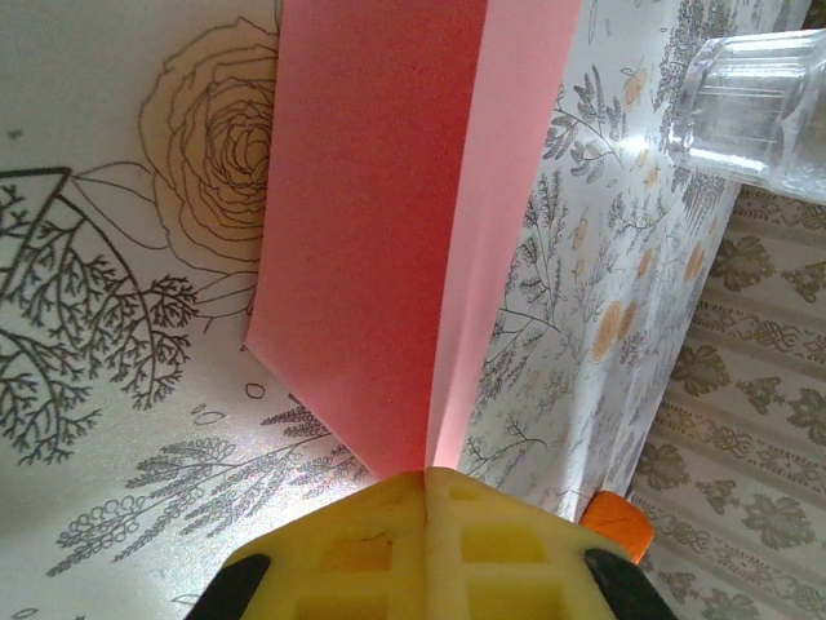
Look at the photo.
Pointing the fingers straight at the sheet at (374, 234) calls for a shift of 1 centimetre left and 5 centimetres up.
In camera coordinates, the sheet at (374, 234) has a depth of 8 centimetres.
